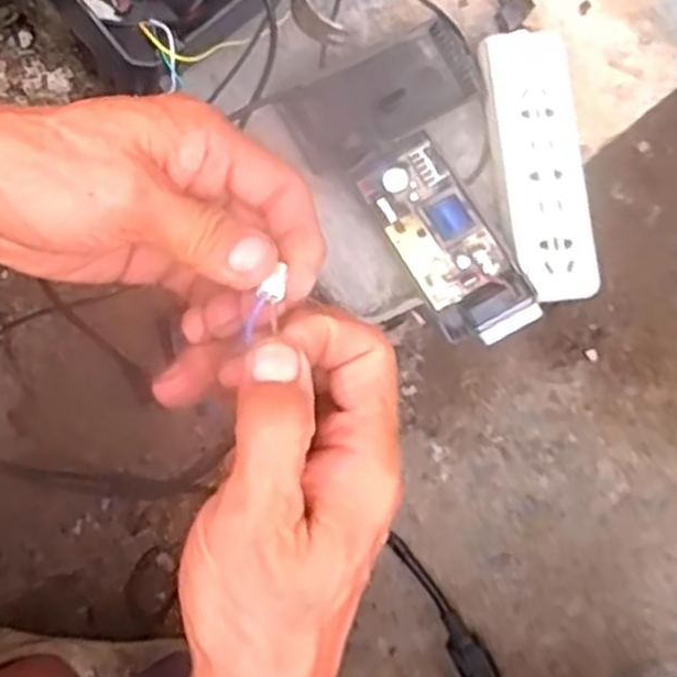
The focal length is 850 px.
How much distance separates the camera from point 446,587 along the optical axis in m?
0.861

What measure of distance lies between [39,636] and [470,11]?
0.621m

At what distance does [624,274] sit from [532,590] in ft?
1.008

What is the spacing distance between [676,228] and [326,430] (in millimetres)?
704

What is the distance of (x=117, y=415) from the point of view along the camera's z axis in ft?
2.612

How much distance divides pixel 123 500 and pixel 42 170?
57.0 cm

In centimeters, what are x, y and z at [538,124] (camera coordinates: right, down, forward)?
(13.3, -14.6, 59.0)

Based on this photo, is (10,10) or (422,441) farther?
(422,441)

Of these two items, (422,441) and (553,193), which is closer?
(553,193)

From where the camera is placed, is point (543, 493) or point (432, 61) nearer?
point (432, 61)

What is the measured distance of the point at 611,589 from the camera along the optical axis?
894mm

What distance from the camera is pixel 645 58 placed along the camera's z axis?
0.639m

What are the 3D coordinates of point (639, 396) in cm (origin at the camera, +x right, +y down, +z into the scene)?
(27.5, 4.6, 89.4)

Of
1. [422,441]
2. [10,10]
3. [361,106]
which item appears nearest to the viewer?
[361,106]

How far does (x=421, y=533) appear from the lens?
33.07 inches

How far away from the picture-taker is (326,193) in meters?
0.575

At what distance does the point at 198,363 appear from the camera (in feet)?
1.041

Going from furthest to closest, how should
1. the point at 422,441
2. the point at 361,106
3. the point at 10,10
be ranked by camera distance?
the point at 422,441, the point at 10,10, the point at 361,106

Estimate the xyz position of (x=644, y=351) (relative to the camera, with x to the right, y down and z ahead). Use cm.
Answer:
(28.4, 0.4, 89.5)

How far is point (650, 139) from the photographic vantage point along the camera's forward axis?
0.900 m

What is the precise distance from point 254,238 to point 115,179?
0.180 feet

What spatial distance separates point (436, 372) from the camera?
0.848m

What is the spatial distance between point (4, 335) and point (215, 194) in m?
0.519
